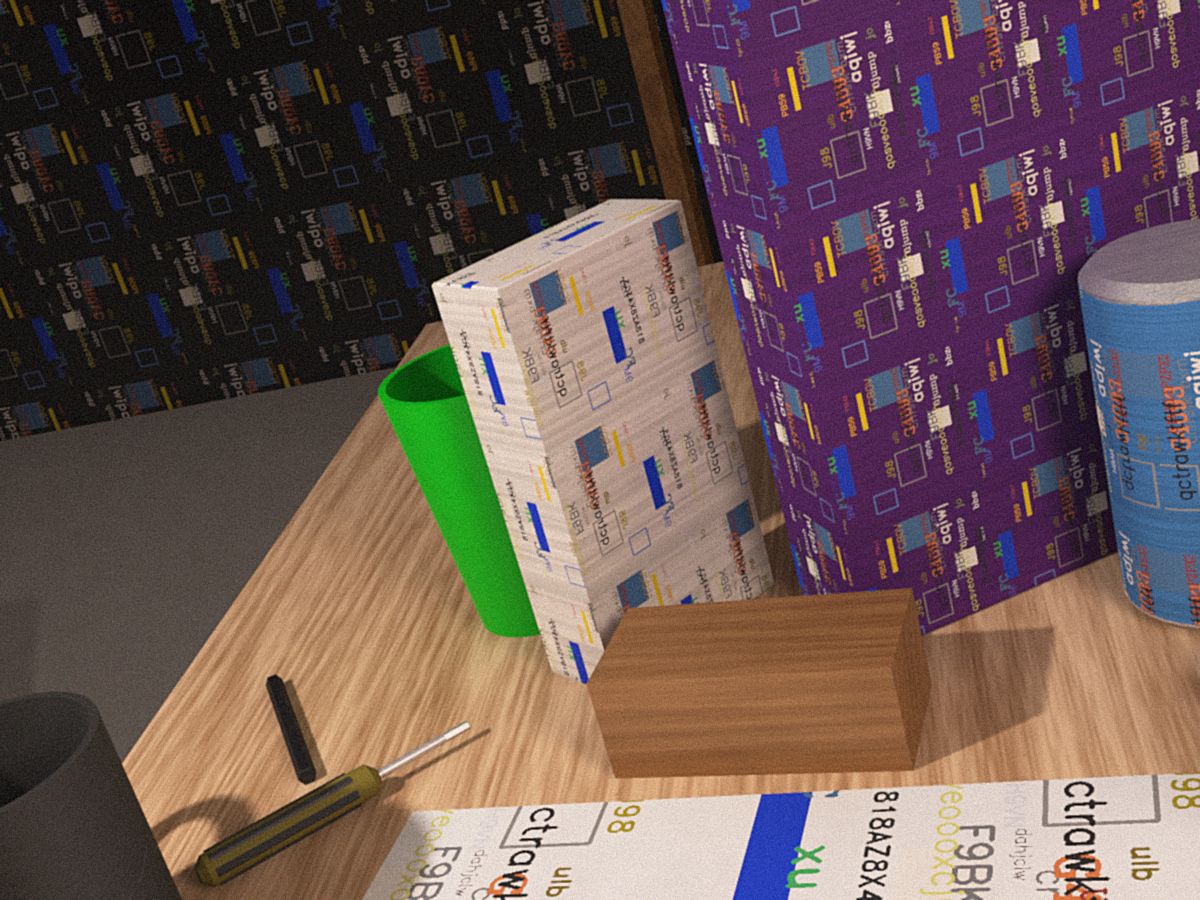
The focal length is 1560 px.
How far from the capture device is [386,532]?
0.766 meters

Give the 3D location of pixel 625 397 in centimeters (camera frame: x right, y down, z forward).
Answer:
(0.9, -1.9, 55.2)

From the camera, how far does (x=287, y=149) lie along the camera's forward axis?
3.272m

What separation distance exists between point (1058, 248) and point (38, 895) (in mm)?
376

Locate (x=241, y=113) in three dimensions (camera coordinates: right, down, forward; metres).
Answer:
(-0.746, -0.700, 3.258)

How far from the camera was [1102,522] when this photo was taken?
0.566 metres

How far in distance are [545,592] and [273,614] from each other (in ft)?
0.625

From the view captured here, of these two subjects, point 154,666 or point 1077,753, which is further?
point 154,666

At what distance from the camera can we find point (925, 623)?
1.811ft

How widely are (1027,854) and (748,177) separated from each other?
0.723ft

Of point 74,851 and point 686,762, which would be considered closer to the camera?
point 74,851

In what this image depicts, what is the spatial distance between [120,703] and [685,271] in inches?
74.91

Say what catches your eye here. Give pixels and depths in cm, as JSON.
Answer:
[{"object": "screwdriver", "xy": [303, 817], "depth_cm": 53.2}]

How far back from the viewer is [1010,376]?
53.5cm

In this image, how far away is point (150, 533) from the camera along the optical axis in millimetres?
2881

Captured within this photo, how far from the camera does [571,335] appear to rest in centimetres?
53.3

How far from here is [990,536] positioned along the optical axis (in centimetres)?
55.1

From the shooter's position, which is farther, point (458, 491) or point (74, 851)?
point (458, 491)
